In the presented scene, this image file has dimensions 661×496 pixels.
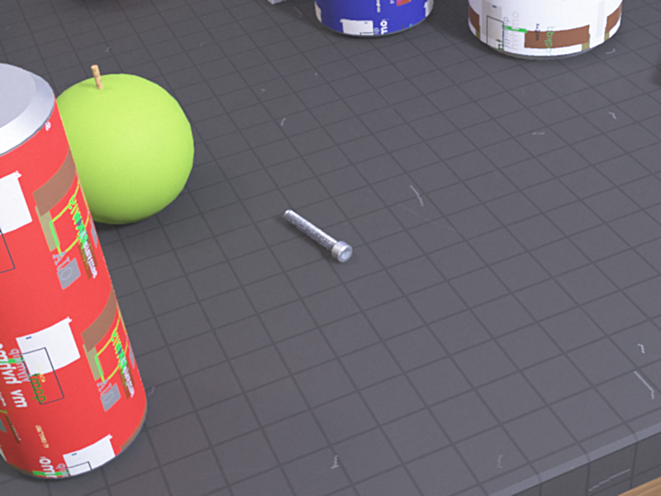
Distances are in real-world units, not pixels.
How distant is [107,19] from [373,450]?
14.45 inches

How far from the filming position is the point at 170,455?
1.165 feet

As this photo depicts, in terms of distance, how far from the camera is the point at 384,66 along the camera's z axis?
54.4cm

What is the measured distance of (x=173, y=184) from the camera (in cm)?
43.9

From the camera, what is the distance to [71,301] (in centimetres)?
30.9

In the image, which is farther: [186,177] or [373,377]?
[186,177]

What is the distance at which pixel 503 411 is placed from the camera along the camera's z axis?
356 mm

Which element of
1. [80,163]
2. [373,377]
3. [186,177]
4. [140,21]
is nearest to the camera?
[373,377]

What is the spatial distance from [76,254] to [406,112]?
0.792 ft

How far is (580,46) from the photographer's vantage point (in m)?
0.524

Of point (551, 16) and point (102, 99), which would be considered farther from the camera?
point (551, 16)

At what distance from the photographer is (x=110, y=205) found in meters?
0.429

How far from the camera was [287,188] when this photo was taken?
46.8 cm

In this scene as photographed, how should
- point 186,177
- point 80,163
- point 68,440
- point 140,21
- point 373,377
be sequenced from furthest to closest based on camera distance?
point 140,21, point 186,177, point 80,163, point 373,377, point 68,440

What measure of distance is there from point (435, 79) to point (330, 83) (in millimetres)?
54

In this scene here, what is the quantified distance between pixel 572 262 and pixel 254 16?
0.275m

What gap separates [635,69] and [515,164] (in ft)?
0.331

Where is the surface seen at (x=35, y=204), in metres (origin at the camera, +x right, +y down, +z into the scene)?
(-0.081, -0.012, 0.285)

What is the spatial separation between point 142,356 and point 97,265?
8.3 centimetres

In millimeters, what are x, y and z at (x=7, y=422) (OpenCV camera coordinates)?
(-103, 56, 331)

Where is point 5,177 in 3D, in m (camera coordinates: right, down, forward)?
(-0.086, -0.019, 0.275)

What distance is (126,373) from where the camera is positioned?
345mm
